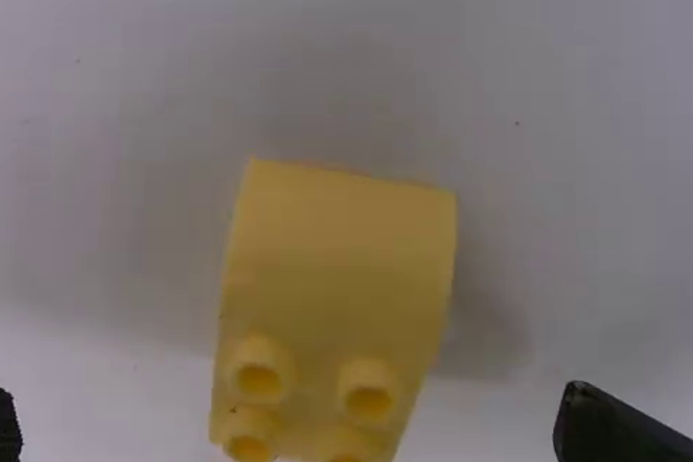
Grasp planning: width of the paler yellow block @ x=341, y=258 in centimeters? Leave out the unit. 3.1
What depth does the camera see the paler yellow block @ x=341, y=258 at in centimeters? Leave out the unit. 7.7
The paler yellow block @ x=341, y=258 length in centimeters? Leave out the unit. 4.8
